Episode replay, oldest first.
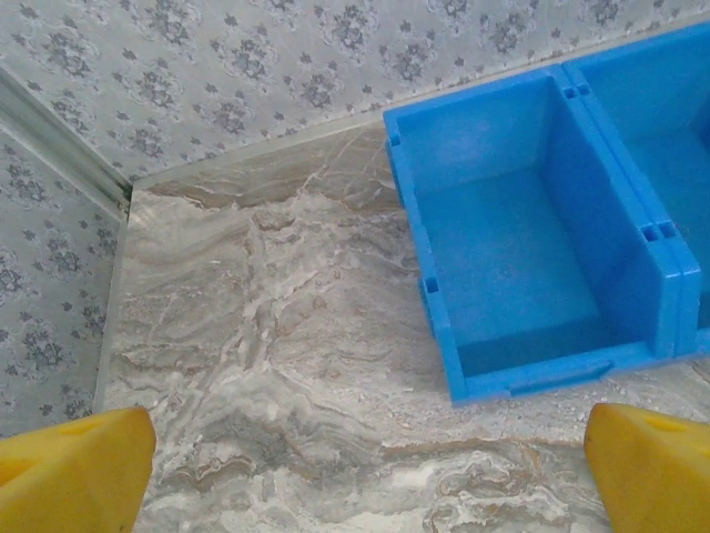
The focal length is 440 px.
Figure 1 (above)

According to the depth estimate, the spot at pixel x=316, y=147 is 53.2 cm from the camera.
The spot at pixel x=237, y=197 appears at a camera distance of 52.3 cm.
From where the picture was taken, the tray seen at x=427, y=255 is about 30.3 cm away.
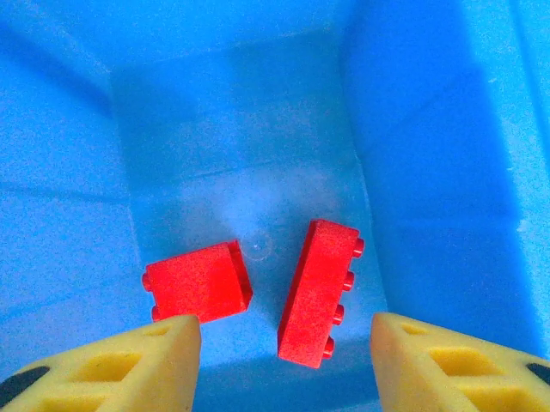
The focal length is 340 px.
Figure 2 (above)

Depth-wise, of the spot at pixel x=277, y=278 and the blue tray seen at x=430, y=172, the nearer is the blue tray seen at x=430, y=172.
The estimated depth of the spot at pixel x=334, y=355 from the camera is 17.5 cm.
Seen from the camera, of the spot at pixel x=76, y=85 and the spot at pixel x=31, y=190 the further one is the spot at pixel x=76, y=85.
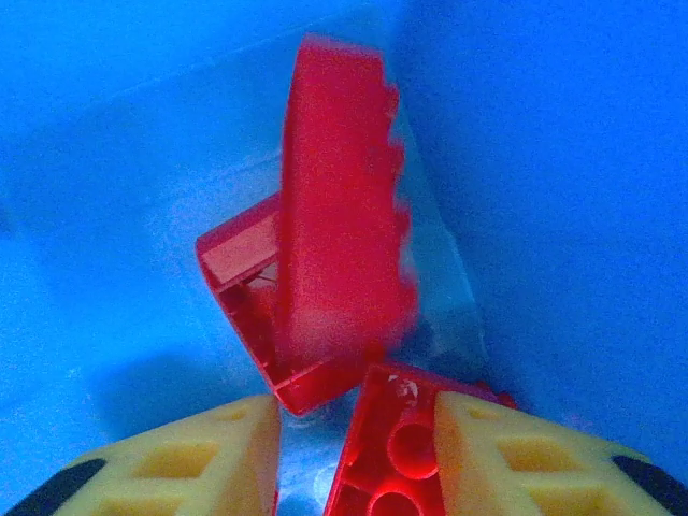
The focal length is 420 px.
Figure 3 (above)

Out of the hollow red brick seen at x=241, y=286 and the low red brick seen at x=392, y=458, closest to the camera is the low red brick.
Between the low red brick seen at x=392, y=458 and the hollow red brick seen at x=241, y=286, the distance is 5.8 cm.
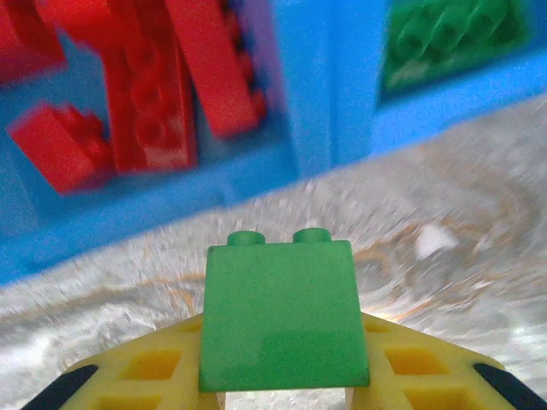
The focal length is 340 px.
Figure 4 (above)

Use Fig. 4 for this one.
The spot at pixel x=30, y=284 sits 17.3 cm from the camera.
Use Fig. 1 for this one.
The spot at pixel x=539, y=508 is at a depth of 31.4 cm.
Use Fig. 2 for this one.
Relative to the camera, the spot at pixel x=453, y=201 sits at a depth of 9.8 cm.
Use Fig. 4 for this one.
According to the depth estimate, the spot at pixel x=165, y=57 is 14.3 cm from the camera.
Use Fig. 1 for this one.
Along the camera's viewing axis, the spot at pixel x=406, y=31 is 48.0 cm out.
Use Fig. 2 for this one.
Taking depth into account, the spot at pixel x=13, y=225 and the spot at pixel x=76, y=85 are 7.9 cm apart.
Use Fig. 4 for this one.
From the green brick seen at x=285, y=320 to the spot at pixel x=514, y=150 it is 16.9 cm.
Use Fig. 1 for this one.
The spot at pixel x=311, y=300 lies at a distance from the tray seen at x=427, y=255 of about 16.9 cm.
